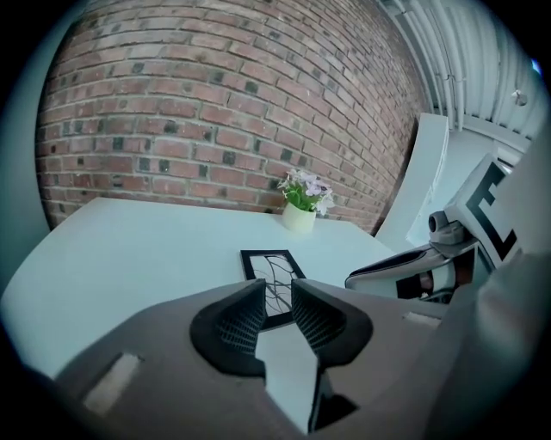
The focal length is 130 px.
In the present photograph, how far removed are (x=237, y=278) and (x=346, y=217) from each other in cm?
78.6

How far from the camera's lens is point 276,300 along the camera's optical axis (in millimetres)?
175

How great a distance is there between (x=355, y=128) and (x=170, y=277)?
81.7cm

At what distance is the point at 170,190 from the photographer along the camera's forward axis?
33.4 cm

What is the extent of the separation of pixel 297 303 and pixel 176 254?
0.222m

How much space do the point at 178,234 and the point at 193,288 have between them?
14.4 cm

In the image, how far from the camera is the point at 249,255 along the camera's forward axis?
0.244 m

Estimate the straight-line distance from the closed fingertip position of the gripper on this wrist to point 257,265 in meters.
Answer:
0.132

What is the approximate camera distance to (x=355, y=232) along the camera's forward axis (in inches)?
24.03

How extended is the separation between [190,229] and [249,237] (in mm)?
142

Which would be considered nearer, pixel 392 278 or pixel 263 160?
pixel 392 278

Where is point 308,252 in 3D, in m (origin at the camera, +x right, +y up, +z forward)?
(0.085, -0.094, 0.335)

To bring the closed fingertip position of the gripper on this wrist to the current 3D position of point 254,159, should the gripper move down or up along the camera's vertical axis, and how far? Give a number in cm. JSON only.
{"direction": "up", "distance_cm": 24.3}

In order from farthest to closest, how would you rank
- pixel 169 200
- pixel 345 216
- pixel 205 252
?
pixel 345 216, pixel 169 200, pixel 205 252

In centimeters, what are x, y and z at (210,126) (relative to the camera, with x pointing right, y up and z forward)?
(-18.8, 25.8, 30.2)

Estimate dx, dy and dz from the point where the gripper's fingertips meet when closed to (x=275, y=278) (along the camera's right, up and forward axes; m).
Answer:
(-0.010, -0.054, 0.104)

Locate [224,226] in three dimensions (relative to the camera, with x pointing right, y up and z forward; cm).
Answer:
(-13.9, -2.5, 33.0)

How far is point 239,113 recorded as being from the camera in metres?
0.313

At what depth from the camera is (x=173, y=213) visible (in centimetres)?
30.1

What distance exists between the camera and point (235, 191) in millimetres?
426

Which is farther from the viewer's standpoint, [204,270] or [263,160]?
[263,160]

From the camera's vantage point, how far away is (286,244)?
33.8 centimetres

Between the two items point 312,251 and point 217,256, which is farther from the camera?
point 312,251

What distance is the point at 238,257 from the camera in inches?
9.69

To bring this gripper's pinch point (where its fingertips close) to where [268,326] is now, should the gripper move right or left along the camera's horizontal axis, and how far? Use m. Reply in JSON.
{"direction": "left", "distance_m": 0.019}

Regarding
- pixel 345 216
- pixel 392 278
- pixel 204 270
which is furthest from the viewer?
pixel 345 216

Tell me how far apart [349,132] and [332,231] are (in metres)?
0.461
